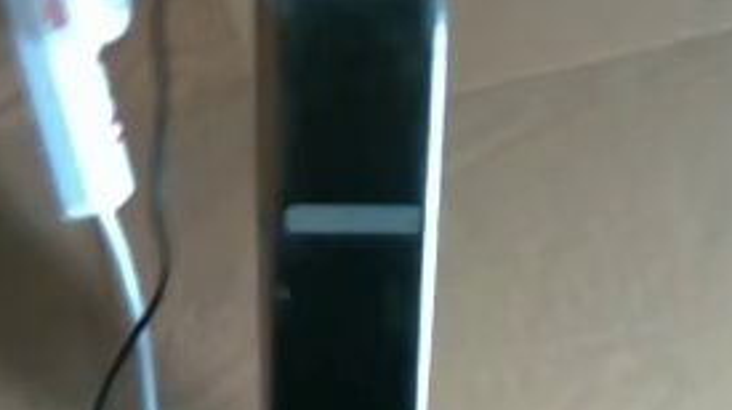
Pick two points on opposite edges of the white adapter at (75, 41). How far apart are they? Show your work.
Real size ≈ 6.9 cm
Edges: (17, 59), (126, 27)
Size in pixels = sqrt((126 - 17)^2 + (59 - 27)^2) = 114 px
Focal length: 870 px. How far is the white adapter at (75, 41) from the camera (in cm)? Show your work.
Distance = focal length * real size / size in pixels = 870 * 6.9 / 114 = 52.7 cm
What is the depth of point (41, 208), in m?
0.517
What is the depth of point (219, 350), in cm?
73.5
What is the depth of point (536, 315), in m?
0.937
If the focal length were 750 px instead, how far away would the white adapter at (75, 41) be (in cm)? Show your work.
Distance = focal length * real size / size in pixels = 750 * 6.9 / 114 = 45.4 cm
